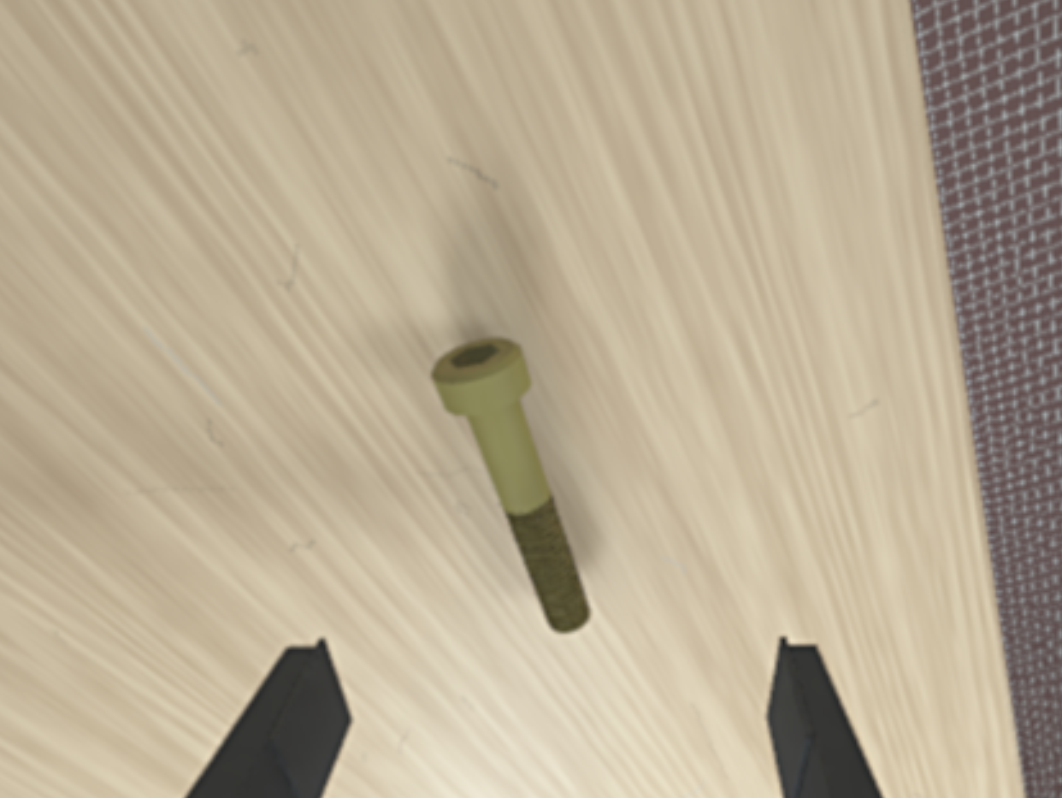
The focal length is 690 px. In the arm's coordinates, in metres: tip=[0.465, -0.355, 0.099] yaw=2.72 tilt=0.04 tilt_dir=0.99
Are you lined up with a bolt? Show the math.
Bolt: pixel (514, 468)
Spot straight below the gripper: (576, 497)
Offset right in the picture ≈ -0.009 m
Offset up in the picture ≈ 0.016 m
Picture right, in the arm's axes = (cos(yaw), sin(yaw)) = (cos(2.72), sin(2.72)) = (-0.912, 0.409)
Picture up, in the arm's axes = (-sin(yaw), cos(yaw)) = (-0.409, -0.912)
Move = offset right × picture right + offset up × picture up = -0.009 × (-0.912, 0.409) + 0.016 × (-0.409, -0.912) = (0.002, -0.018) m
Goal = tip + move = (0.465, -0.355) + (0.002, -0.018) = (0.467, -0.373) m
Distance to move = √(0.002² + (-0.018)²) = 0.018 m
Lined up (within 0.02 m)? 0.018 < 0.02, so yes
